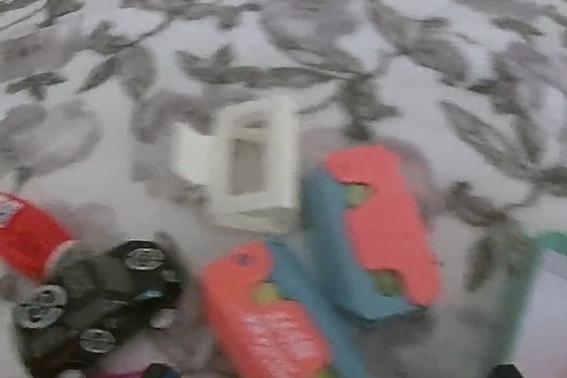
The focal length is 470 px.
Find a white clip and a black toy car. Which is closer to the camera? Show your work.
White clip: pixel (244, 162), depth ≈ 17.8 cm
Black toy car: pixel (96, 300), depth ≈ 14.5 cm
Depths: 14.5 < 17.8
Closer to the camera: black toy car
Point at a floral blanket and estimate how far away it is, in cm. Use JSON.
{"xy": [24, 31], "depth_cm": 22.6}
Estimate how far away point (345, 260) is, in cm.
17.4
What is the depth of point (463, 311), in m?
0.191
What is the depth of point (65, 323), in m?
0.141
